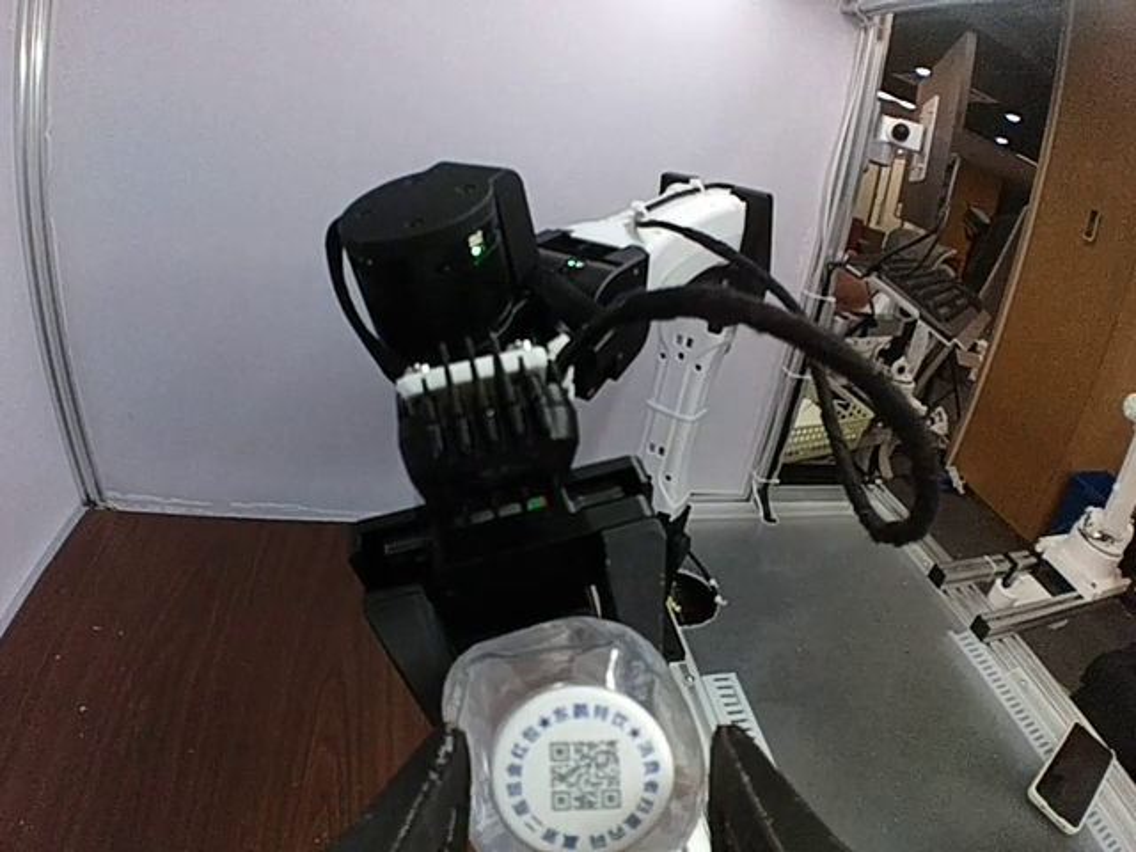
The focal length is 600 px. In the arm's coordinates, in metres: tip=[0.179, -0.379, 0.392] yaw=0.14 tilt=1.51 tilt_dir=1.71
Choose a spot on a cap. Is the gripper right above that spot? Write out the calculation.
Cap: at (584, 769)
Going straight down, the gripper lands at: (590, 753)
Gap right in the image ≈ -0.002 m
Gap up in the image ≈ -0.006 m
Image right, in the arm's axes = (cos(yaw), sin(yaw)) = (cos(0.14), sin(0.14)) = (0.990, 0.140)
Image up, in the arm's axes = (-sin(yaw), cos(yaw)) = (-0.140, 0.990)
Move = gap right × image right + gap up × image up = -0.002 × (0.990, 0.140) + (-0.006) × (-0.140, 0.990) = (-0.001, -0.006) m
Goal = tip + move = (0.179, -0.379) + (-0.001, -0.006) = (0.178, -0.385) m
Length of the move = √((-0.001)² + (-0.006)²) = 0.006 m
Lined up (within 0.02 m)? 0.006 < 0.02, so yes
